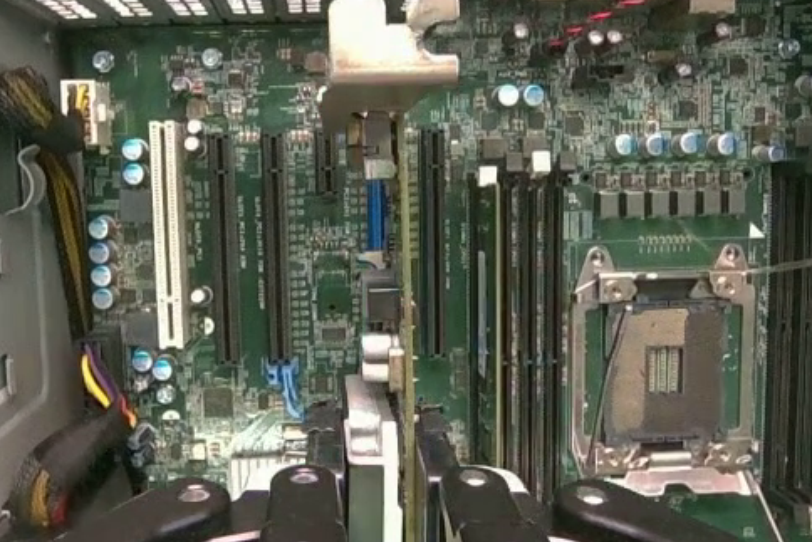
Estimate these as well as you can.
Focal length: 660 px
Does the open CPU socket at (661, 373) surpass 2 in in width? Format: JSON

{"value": true}

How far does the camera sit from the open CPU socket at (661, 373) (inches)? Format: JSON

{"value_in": 10.6}

